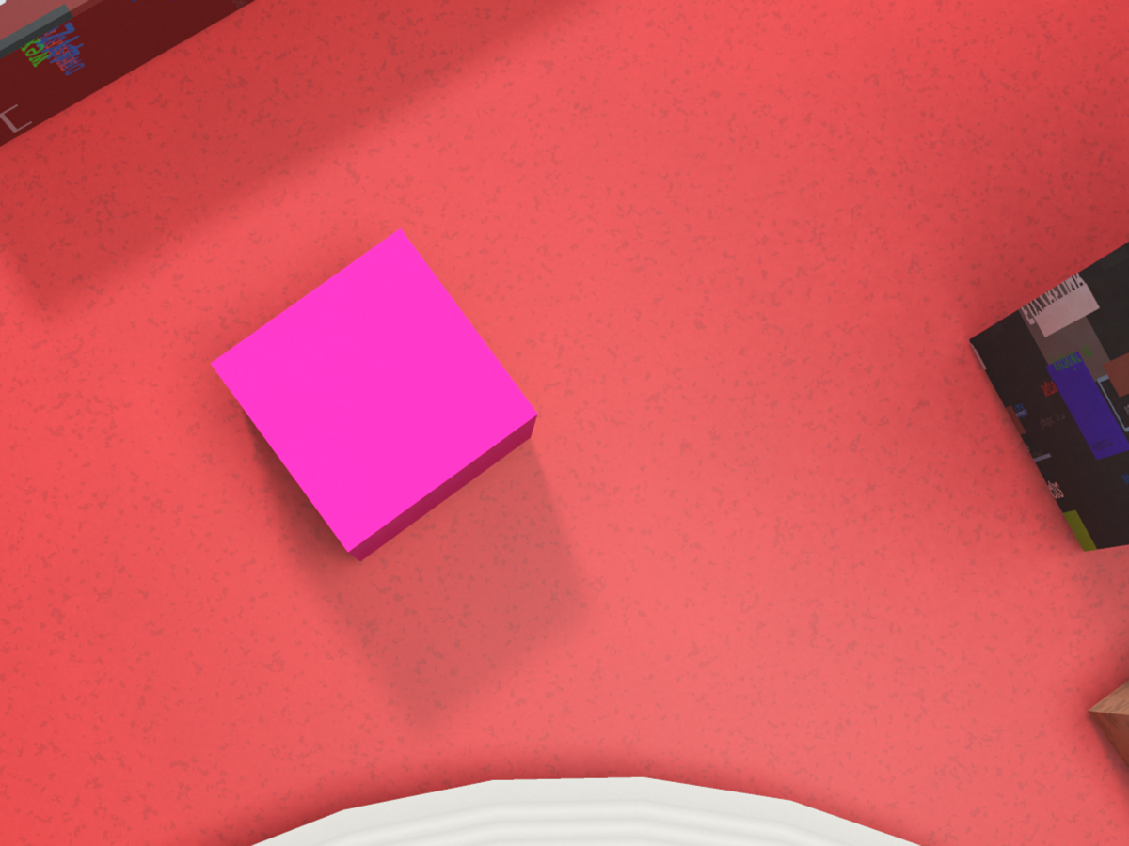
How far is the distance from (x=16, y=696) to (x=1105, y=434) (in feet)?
0.56

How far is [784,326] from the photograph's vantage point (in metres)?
0.33

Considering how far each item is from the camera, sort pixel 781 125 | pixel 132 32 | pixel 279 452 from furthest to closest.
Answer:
pixel 781 125 > pixel 132 32 > pixel 279 452

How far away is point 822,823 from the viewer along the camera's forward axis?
11.97 inches

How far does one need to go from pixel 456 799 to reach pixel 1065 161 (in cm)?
14.3

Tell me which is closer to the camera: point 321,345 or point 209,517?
point 321,345

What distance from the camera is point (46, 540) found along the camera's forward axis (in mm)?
321

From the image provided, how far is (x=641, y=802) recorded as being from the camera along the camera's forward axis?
0.995ft

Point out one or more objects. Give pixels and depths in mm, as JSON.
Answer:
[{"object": "cube", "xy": [377, 395], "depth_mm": 292}]

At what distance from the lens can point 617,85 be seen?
33.3cm

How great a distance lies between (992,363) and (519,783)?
0.10 metres

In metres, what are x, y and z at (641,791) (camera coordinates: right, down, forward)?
(0.011, 0.055, 0.303)

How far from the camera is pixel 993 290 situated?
0.33m

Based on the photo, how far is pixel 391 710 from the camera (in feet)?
1.05

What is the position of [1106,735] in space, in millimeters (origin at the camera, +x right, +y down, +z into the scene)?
(86, 49, 323)

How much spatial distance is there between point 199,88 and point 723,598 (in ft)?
0.39

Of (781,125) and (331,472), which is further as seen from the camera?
(781,125)

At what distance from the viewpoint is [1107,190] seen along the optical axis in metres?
0.34
